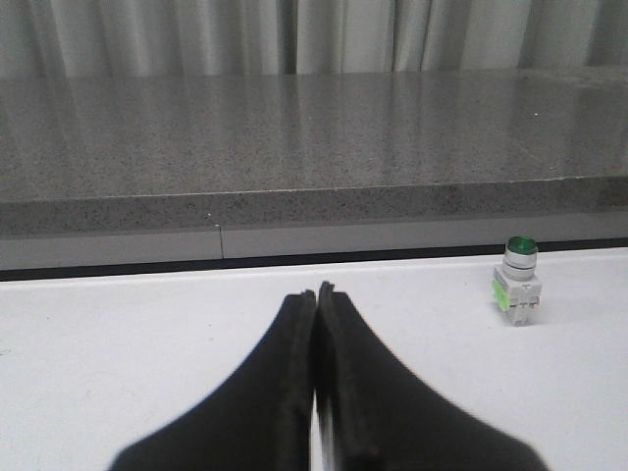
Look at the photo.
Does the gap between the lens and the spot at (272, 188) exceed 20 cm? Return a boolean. true
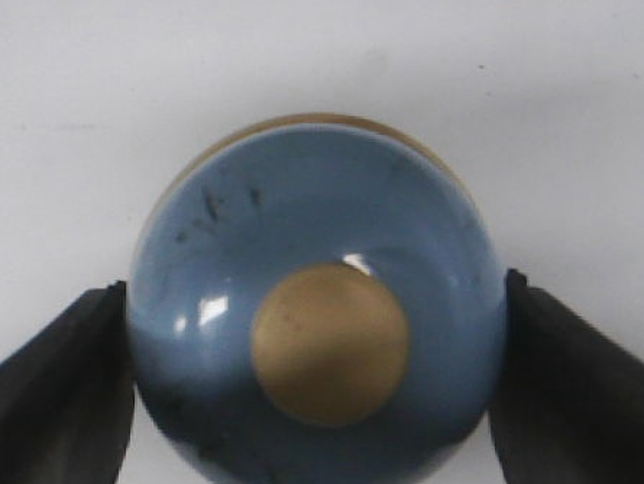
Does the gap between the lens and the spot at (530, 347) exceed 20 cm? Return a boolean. false
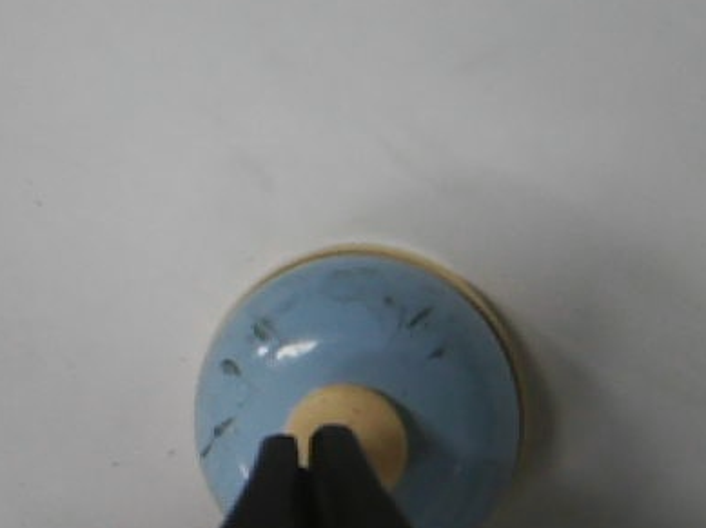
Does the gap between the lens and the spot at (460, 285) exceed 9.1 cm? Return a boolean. true
